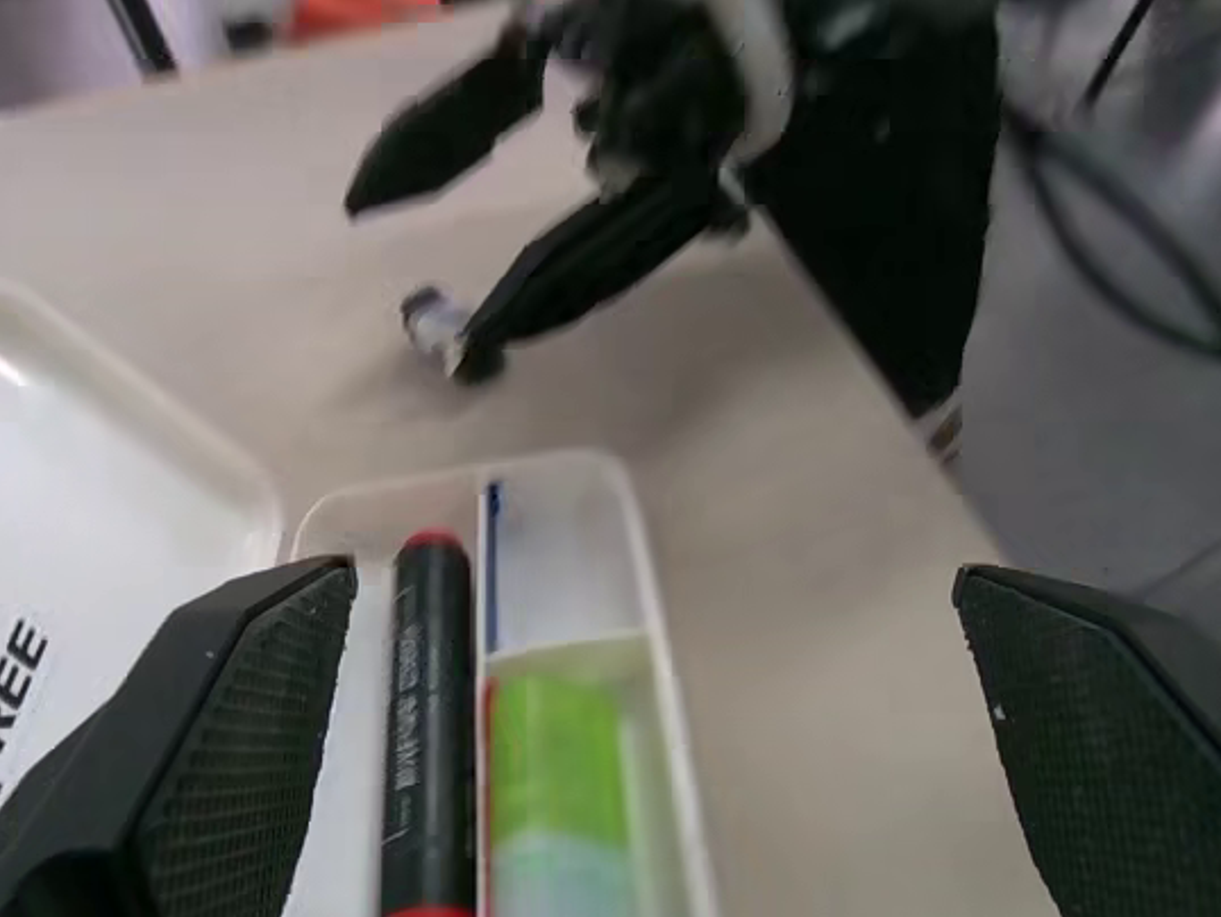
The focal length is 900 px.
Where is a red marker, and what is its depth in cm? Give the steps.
Pixel: (430, 872)
Edges: (384, 803), (473, 803)
Size in the image = 473 - 384 = 89 px
Physical size ~ 1.7 cm
Distance = focal length * physical size / size in the image = 900 * 1.7 / 89 = 17.2 cm
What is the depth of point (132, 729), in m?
0.063
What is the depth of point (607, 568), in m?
0.211
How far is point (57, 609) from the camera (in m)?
0.175
